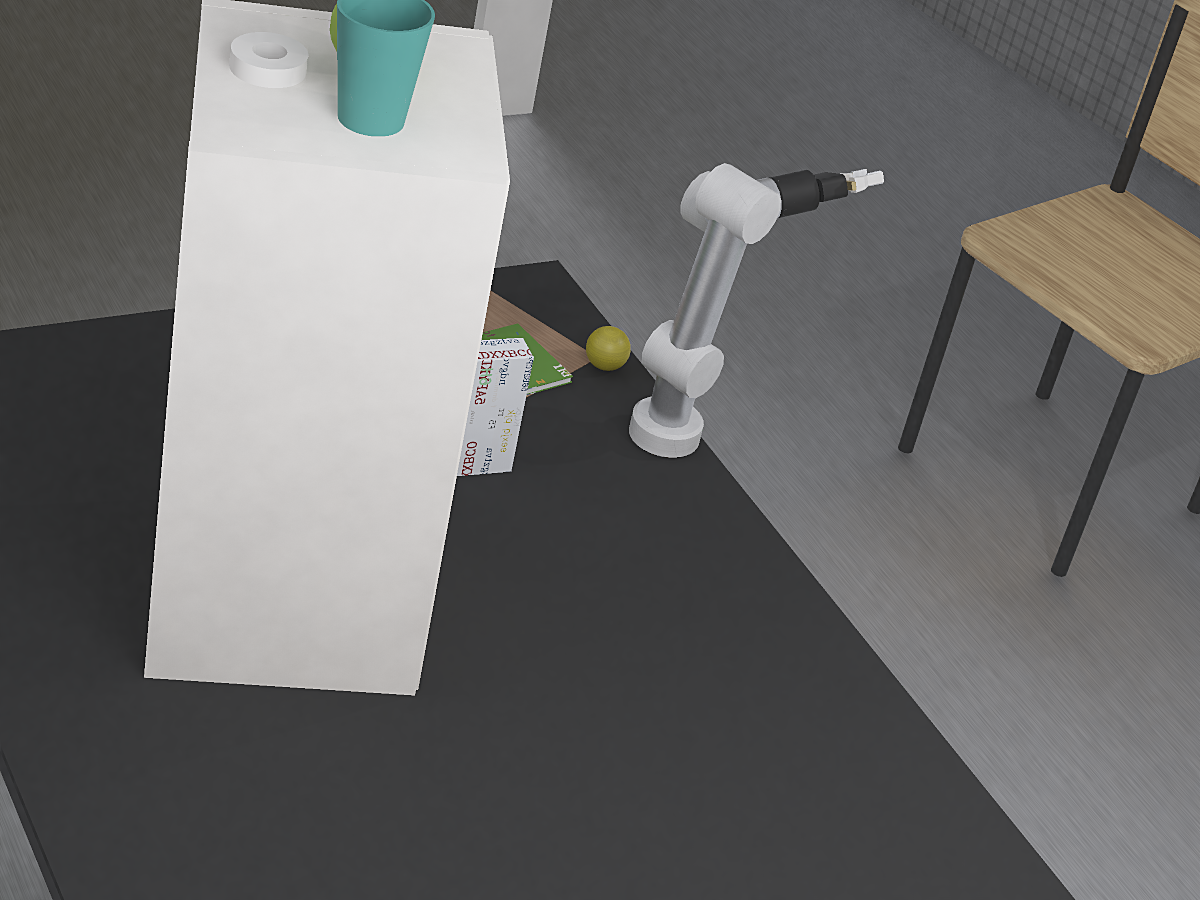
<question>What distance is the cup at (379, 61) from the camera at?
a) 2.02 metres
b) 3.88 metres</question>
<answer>a</answer>
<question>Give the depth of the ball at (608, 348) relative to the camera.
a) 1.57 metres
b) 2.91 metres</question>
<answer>b</answer>
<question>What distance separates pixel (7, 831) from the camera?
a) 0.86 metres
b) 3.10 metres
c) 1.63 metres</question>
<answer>b</answer>
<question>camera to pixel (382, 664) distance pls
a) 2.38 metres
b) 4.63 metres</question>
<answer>a</answer>
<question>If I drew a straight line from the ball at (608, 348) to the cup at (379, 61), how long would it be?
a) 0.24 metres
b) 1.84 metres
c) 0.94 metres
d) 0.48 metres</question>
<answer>c</answer>
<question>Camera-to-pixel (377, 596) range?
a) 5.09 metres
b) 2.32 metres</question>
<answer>b</answer>
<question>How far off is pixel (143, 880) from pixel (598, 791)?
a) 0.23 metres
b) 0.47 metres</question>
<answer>b</answer>
